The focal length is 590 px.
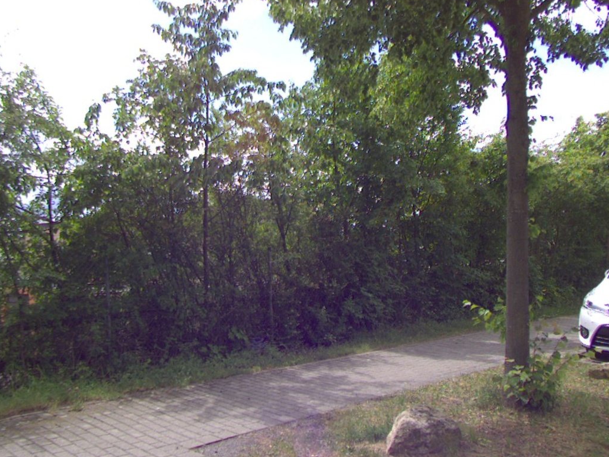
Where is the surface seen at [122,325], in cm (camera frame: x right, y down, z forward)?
(-228, 117, 714)

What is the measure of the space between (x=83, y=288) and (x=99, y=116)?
2393mm

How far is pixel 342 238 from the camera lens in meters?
10.1

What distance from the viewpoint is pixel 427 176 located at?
12353mm

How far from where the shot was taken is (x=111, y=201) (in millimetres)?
6858

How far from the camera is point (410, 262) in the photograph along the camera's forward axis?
11781mm

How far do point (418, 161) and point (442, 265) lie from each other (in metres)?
2.52

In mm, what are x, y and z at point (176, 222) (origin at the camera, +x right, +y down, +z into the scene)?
(-1683, -70, 7602)

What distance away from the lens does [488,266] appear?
1354 centimetres

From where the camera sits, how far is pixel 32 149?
664cm

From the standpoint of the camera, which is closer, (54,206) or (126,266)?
(54,206)

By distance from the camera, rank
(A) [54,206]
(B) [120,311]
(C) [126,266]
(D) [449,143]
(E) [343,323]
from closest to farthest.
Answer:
(A) [54,206]
(C) [126,266]
(B) [120,311]
(E) [343,323]
(D) [449,143]

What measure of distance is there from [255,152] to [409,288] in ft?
14.4

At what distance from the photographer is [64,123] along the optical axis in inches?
278

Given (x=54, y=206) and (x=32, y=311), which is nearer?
(x=32, y=311)

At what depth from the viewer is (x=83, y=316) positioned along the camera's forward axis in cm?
689

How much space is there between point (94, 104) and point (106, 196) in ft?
3.49

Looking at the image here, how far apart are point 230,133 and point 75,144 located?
2.14 m

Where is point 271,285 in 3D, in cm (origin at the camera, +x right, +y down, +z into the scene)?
(-51, 84, 900)

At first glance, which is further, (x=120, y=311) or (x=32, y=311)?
(x=120, y=311)

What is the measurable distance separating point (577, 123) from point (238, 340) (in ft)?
45.4

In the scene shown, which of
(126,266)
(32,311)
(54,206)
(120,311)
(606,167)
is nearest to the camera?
(32,311)

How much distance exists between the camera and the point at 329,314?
963 cm
